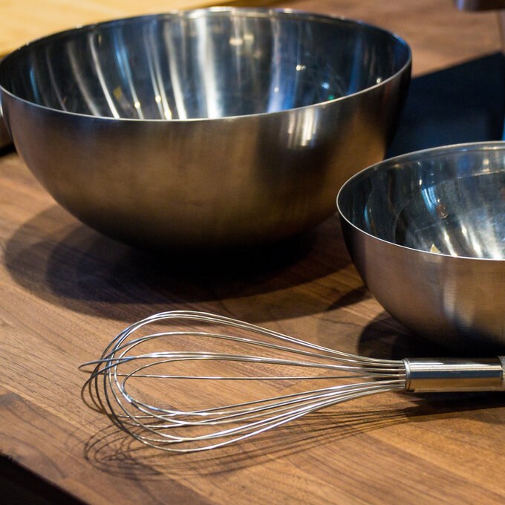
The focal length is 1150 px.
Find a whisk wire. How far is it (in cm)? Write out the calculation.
Pixel: (228, 413)
Opposite edges: (85, 386), (404, 375)
Apparent span = √((404 - 85)² + (386 - 375)²) = 319 px
Actual span ≈ 16.0 cm
Depth = focal length × actual span / apparent span = 1150 × 16.0 / 319 = 57.7 cm
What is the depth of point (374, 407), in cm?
58.3
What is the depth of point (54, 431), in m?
0.573
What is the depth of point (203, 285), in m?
0.707
